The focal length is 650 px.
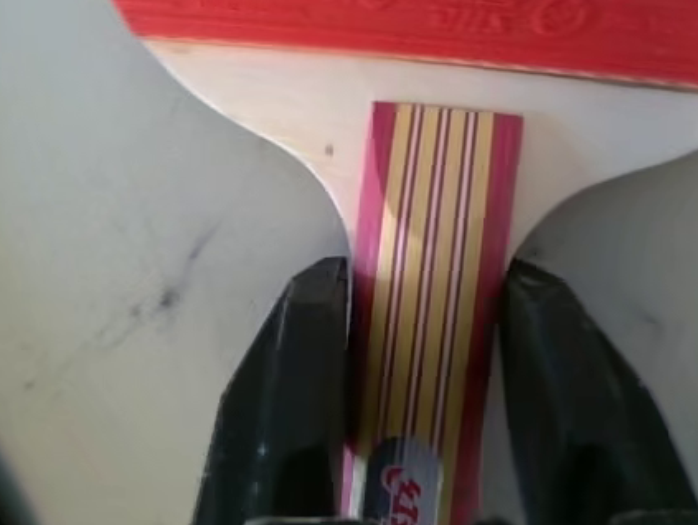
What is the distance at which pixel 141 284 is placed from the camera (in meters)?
0.13

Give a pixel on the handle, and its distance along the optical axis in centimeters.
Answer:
(433, 296), 10.5 centimeters

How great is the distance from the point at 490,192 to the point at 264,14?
0.05 metres

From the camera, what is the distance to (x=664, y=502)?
0.227 feet

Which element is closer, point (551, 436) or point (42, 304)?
point (551, 436)

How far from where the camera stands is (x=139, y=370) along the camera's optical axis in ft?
0.42

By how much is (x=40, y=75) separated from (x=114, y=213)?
3.1 cm

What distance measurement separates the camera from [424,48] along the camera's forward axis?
10.3 centimetres

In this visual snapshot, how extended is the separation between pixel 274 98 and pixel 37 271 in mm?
62

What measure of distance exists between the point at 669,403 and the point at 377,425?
54 millimetres

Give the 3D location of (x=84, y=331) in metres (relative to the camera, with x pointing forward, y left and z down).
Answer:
(0.129, 0.052, 0.013)

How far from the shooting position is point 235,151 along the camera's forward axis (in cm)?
12.3

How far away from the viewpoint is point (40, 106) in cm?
12.8

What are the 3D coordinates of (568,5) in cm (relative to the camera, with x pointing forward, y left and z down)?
(9.9, -3.4, -4.0)

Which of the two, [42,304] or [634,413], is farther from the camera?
[42,304]

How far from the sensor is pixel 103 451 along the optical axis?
0.428 ft

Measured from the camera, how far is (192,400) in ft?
0.42
